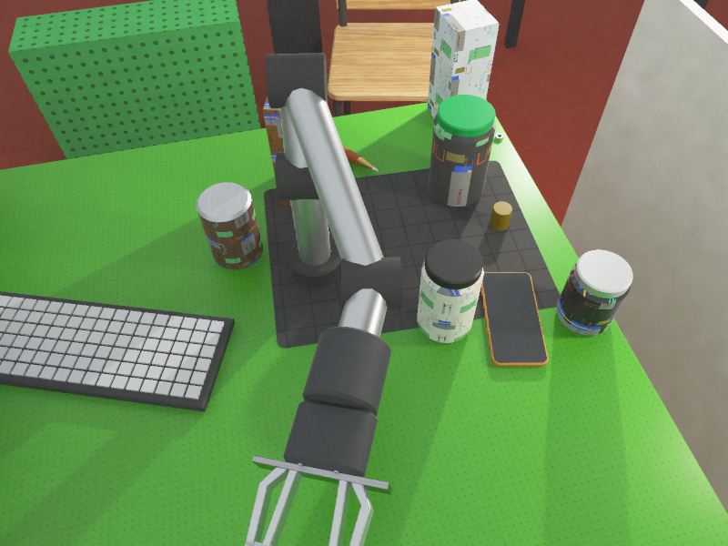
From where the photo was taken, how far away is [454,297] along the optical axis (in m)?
0.682

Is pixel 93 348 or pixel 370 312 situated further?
pixel 93 348

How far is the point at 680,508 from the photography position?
0.640m

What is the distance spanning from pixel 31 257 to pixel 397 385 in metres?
0.576

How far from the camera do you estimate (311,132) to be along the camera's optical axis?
24.52 inches

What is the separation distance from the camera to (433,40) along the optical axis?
960mm

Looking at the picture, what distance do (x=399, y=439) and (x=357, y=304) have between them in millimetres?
200

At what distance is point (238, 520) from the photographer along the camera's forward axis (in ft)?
2.101

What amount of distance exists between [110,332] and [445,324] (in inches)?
17.22

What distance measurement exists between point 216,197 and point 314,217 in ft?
0.493

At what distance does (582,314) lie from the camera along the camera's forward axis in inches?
29.05

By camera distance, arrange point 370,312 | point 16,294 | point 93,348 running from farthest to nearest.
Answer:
1. point 16,294
2. point 93,348
3. point 370,312

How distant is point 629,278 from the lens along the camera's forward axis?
70.7 cm

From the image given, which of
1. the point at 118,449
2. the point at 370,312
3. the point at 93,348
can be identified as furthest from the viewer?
the point at 93,348

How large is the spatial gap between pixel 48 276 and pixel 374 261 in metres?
0.526

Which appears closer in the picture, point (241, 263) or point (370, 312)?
point (370, 312)

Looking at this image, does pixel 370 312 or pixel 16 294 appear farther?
pixel 16 294

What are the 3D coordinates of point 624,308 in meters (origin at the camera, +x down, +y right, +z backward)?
(0.076, 0.568, -1.280)

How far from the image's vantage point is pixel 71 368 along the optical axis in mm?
742

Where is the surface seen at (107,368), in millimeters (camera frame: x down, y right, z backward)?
(120, -322, -739)

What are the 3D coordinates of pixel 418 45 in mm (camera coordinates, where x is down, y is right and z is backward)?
(-763, 182, -1975)

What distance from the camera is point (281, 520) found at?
50.9cm

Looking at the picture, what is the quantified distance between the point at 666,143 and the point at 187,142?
0.848 meters
